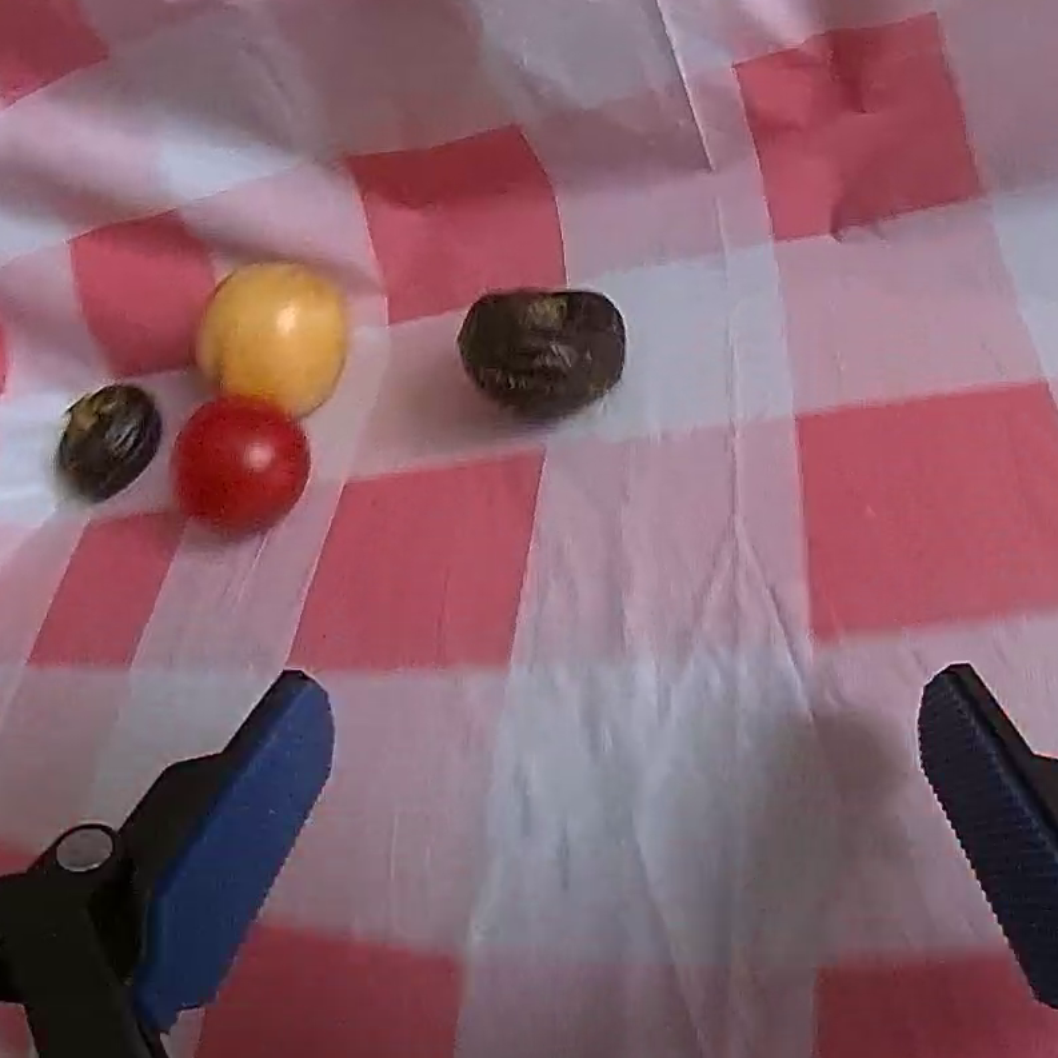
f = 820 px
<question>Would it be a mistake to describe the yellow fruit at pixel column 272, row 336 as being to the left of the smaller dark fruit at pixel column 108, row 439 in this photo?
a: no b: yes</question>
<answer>b</answer>
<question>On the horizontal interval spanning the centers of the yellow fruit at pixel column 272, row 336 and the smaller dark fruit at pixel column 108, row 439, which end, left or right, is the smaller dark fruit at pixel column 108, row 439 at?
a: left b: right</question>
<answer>a</answer>
